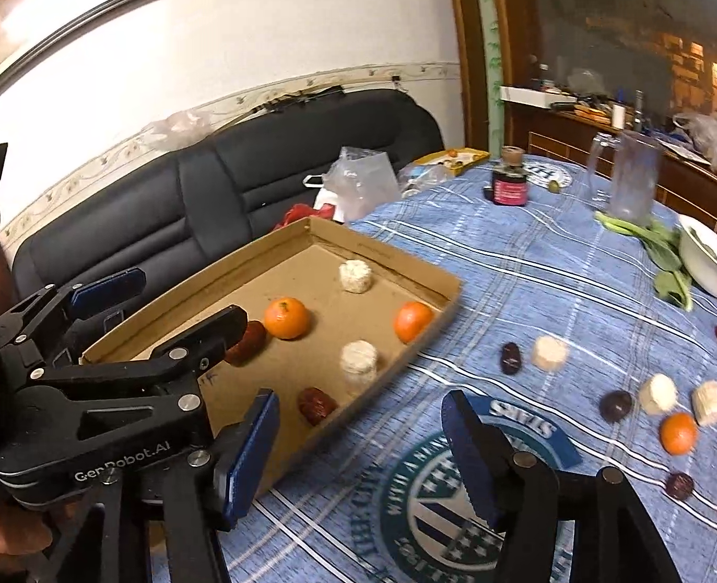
From the dark red date at 252,342, how far is the blue cloth at 521,275 in mm? Answer in a sentence.
It's about 269 millimetres.
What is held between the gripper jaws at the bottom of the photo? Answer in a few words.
nothing, the jaws are open
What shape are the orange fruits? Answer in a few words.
round, like balls
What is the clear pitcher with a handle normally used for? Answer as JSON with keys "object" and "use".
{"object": "clear pitcher", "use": "holding and pouring drinks"}
